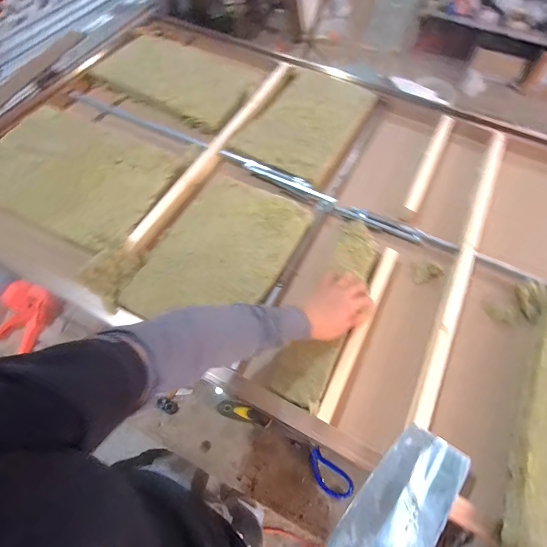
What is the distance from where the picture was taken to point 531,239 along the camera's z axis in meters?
1.037

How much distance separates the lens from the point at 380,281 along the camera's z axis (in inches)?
27.24

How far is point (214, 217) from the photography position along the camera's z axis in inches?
29.54

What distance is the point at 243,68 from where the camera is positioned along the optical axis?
101.5cm

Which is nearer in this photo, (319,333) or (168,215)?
(319,333)

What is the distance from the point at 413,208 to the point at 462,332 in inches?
12.06

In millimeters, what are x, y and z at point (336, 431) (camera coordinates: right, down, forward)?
(115, 286, 593)

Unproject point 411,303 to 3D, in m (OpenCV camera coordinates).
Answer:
(0.299, 0.066, 0.709)

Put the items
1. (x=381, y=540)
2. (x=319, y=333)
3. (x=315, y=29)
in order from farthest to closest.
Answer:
(x=315, y=29) → (x=319, y=333) → (x=381, y=540)

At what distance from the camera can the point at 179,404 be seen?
2.270 feet

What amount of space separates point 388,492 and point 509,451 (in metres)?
0.277

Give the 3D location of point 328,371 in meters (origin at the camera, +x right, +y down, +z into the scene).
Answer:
(0.101, 0.180, 0.601)

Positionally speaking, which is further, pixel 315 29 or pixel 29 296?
pixel 315 29

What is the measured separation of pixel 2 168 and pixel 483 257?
1.153 metres

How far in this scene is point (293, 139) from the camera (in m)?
0.870

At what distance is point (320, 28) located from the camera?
2347mm

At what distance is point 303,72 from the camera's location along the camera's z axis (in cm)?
105.6

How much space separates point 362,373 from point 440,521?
10.54 inches

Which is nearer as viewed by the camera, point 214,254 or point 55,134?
point 214,254

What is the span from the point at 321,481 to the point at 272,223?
21.09 inches

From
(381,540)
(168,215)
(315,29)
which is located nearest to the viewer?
(381,540)

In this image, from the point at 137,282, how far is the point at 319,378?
1.333 ft

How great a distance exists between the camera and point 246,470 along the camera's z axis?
0.636 meters
